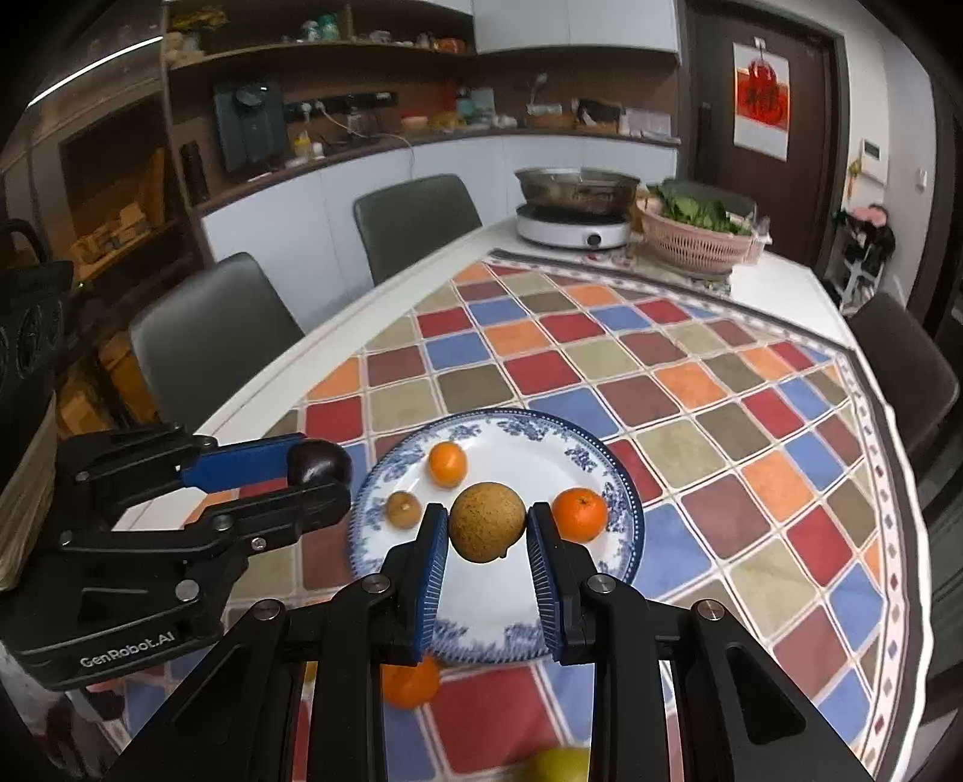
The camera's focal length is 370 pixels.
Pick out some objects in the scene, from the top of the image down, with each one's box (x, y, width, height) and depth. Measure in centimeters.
- metal pan: [515, 168, 125, 47]; 55.1 cm
- gray chair: [353, 174, 129, 111]; 78.8 cm
- gray chair: [661, 179, 96, 38]; 86.0 cm
- green leafy vegetable: [648, 185, 103, 51]; 58.1 cm
- pink plastic basket: [641, 199, 124, 76]; 52.3 cm
- white induction cooker: [516, 204, 114, 47]; 62.4 cm
- gray chair: [130, 253, 173, 179]; 61.9 cm
- blue and white plate: [349, 408, 295, 255]; 21.8 cm
- orange fruit: [428, 442, 40, 46]; 28.5 cm
- orange fruit: [551, 488, 56, 55]; 23.7 cm
- orange fruit: [381, 654, 59, 56]; 16.0 cm

